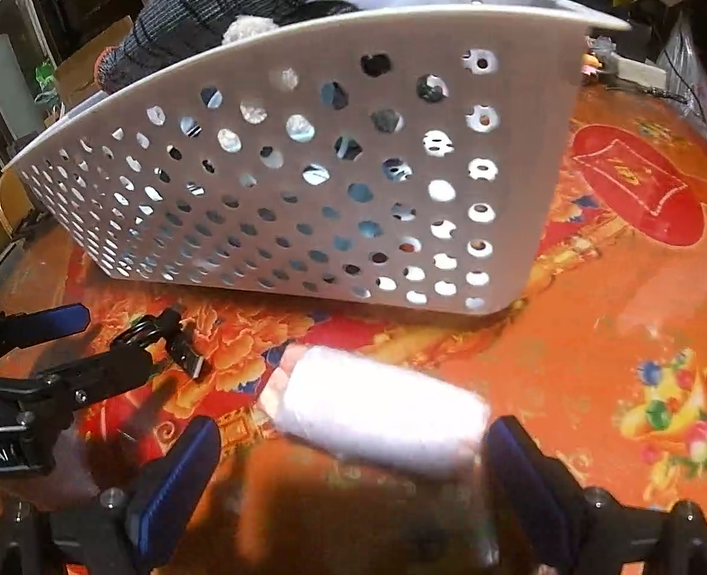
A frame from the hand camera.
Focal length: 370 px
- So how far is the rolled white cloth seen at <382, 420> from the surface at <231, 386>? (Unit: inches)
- Close to 3 in.
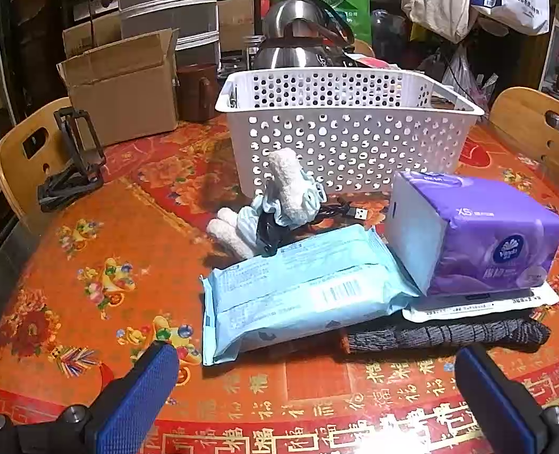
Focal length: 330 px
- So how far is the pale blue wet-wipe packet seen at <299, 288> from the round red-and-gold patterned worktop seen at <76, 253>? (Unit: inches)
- Close to 11 in.
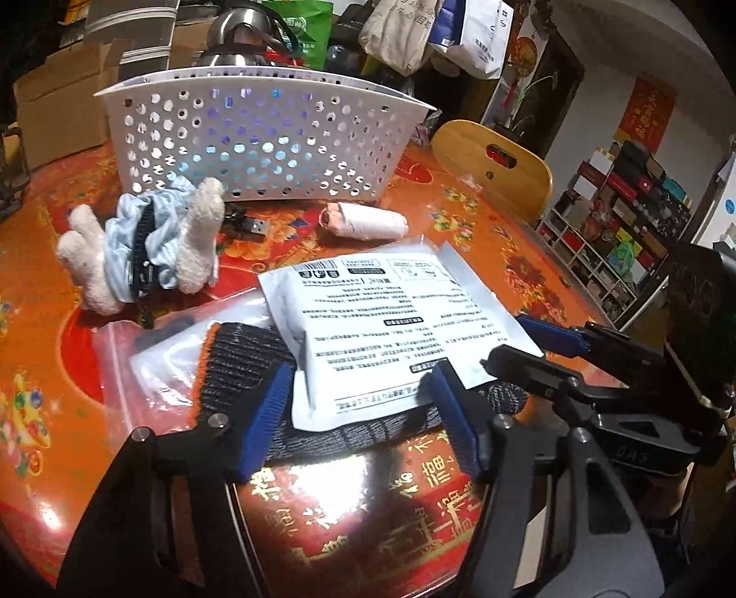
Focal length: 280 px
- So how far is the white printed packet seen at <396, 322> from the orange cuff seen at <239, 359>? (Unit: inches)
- Close to 3 in.
